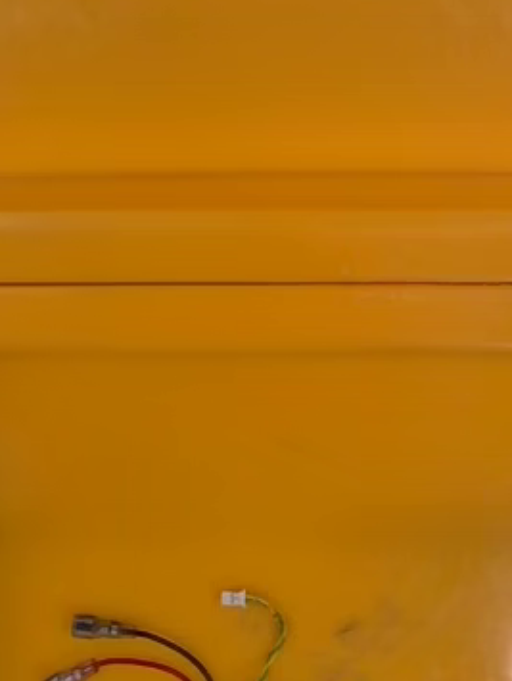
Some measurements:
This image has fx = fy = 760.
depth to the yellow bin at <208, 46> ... 21.2 cm
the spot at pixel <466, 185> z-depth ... 21.1 cm
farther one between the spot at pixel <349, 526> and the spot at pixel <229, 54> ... the spot at pixel <349, 526>
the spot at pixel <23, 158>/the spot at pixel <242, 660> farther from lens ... the spot at pixel <242, 660>
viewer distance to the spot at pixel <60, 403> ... 23.3 cm
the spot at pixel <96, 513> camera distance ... 24.2 cm
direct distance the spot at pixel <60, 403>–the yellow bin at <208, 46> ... 11.1 cm
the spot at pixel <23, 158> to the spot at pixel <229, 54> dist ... 6.3 cm
